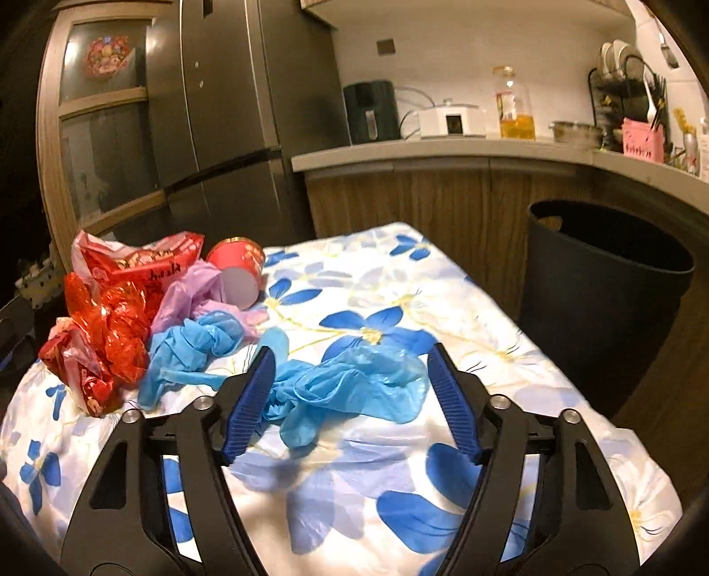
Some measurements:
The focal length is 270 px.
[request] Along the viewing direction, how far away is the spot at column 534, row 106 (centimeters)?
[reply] The depth is 83.6 centimeters.
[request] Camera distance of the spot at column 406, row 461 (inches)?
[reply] Somewhere near 4.6 inches.
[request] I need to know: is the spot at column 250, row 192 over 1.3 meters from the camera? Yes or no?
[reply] no
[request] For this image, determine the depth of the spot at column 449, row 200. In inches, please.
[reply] It's 29.4 inches away.
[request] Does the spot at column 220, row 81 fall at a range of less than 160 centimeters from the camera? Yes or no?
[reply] yes
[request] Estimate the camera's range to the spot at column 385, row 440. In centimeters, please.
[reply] Roughly 13.0 centimeters.
